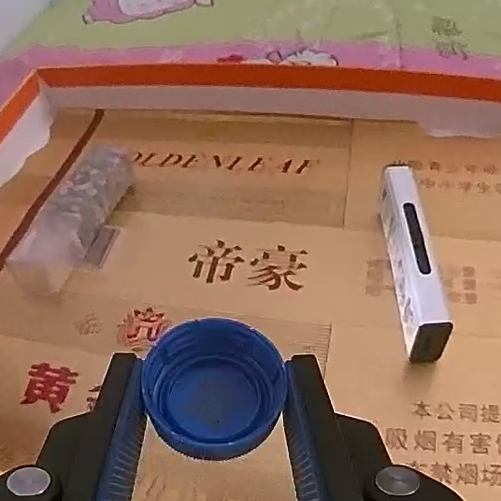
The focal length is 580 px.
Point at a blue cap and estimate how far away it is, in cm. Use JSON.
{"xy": [210, 380], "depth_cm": 12.0}
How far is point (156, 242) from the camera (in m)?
0.251
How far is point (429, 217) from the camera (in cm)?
24.3
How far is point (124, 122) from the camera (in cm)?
32.7
